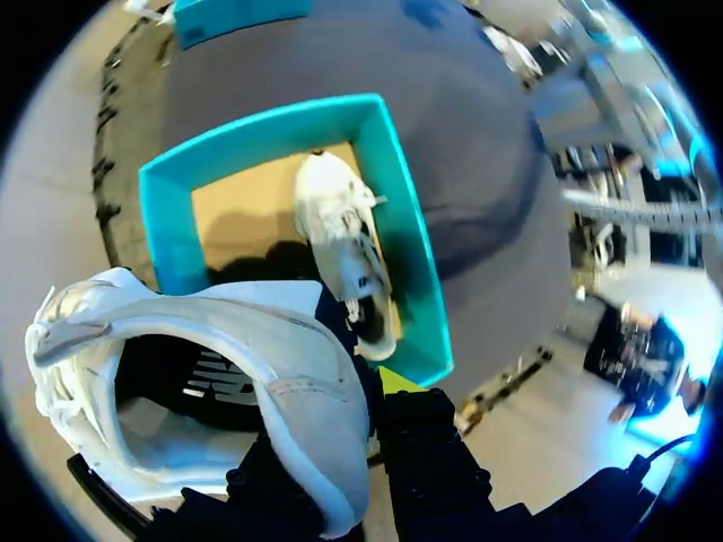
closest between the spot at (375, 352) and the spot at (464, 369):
The spot at (375, 352).
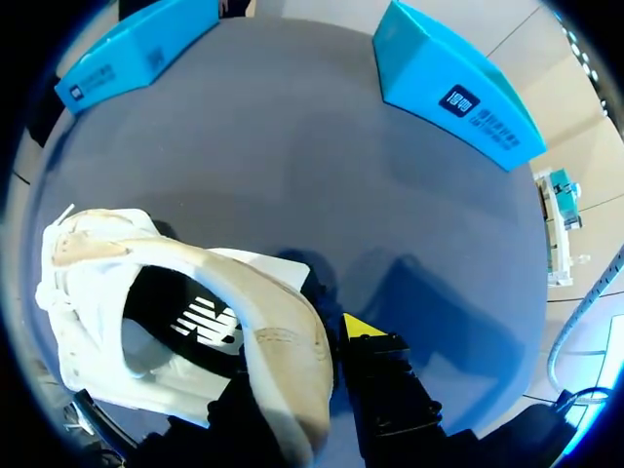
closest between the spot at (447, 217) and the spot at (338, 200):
The spot at (338, 200).
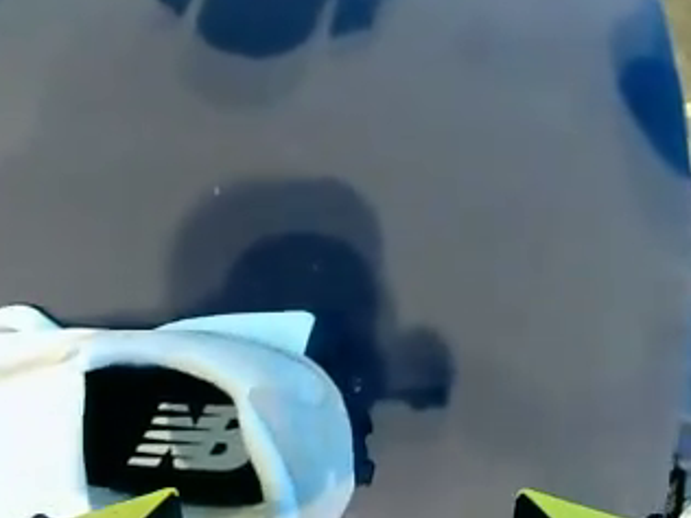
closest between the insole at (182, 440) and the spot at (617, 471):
The insole at (182, 440).
